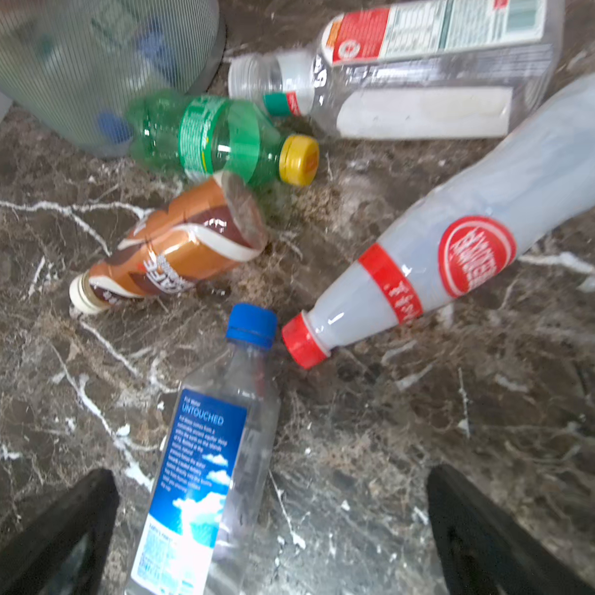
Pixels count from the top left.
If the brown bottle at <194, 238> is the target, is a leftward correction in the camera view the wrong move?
no

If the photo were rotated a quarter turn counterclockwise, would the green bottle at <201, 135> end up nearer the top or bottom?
bottom

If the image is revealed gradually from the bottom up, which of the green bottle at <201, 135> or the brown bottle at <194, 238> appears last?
the green bottle

